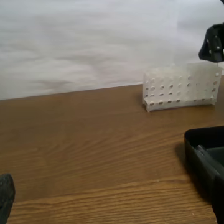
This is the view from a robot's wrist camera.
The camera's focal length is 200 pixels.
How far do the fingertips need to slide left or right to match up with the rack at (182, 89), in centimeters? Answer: Right by 15.7cm
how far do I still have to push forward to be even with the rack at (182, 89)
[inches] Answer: 15.2in
